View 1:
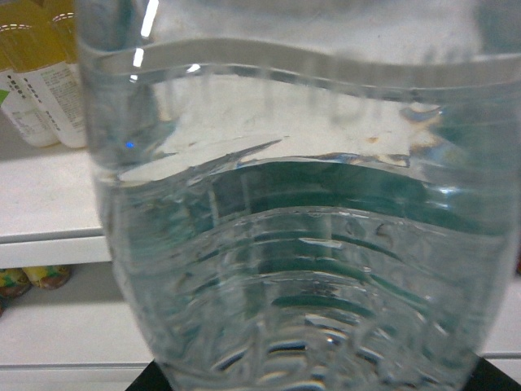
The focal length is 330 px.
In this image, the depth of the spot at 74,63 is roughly 342 mm.
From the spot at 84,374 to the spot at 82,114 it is 402 mm.
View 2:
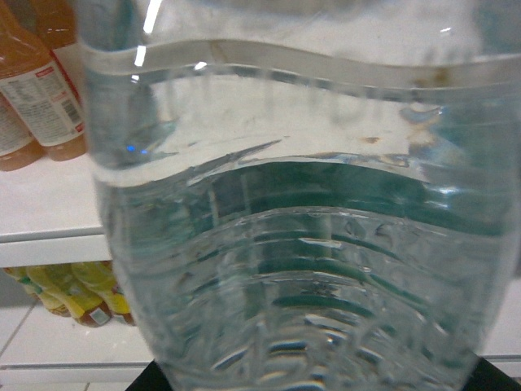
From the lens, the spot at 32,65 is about 338 mm away.
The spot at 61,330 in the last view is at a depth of 565 mm.
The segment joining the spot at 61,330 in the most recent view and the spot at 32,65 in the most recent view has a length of 444 mm.
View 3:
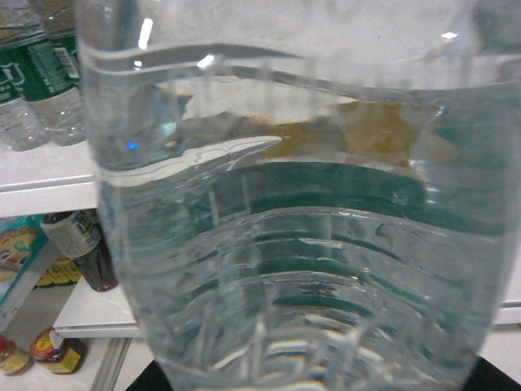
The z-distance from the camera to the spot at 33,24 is 333 mm.
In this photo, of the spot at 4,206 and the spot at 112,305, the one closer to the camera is the spot at 4,206.
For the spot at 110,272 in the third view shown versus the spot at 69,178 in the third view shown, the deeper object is the spot at 110,272 in the third view shown.
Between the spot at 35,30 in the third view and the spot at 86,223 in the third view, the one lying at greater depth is the spot at 86,223 in the third view.
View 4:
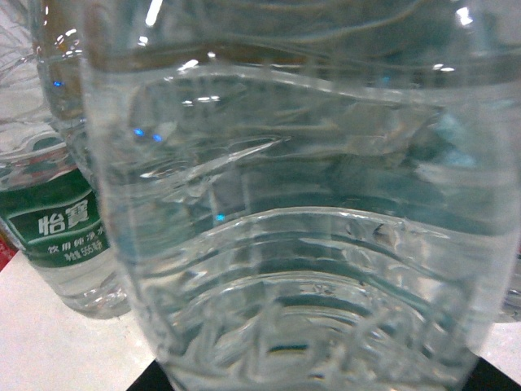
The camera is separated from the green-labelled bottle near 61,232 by 163 mm.
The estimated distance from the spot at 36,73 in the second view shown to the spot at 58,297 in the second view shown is 331 mm.
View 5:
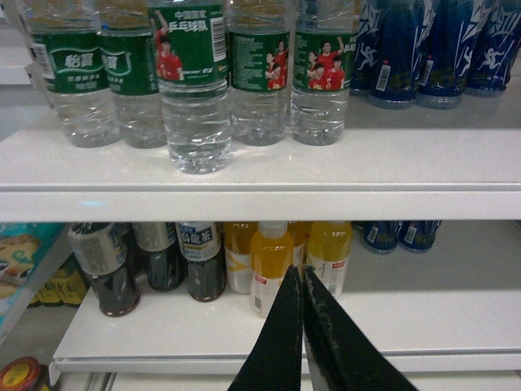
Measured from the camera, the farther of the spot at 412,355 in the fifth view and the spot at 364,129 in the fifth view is the spot at 412,355 in the fifth view.
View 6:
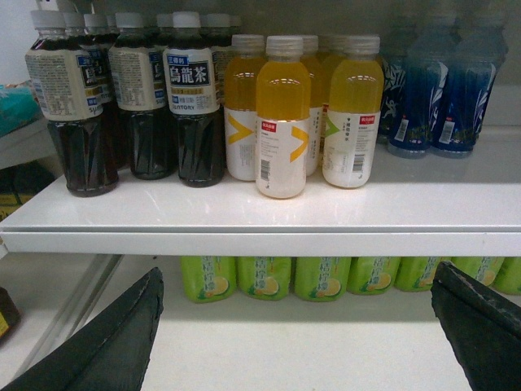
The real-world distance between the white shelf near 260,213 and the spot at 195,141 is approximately 124 mm.
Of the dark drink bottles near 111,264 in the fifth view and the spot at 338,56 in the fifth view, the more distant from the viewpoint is the dark drink bottles near 111,264 in the fifth view.
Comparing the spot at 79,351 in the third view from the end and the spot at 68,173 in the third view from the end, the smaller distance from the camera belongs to the spot at 68,173 in the third view from the end.
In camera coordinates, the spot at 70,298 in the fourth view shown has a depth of 204 mm.
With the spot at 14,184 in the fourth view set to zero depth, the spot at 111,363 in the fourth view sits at 55 mm.
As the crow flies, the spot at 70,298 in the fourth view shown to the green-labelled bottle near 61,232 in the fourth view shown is 64 mm.
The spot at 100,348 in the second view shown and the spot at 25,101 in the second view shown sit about 387 mm from each other.
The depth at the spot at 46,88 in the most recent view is 352 mm.
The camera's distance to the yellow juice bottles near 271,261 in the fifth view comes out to 456 mm.
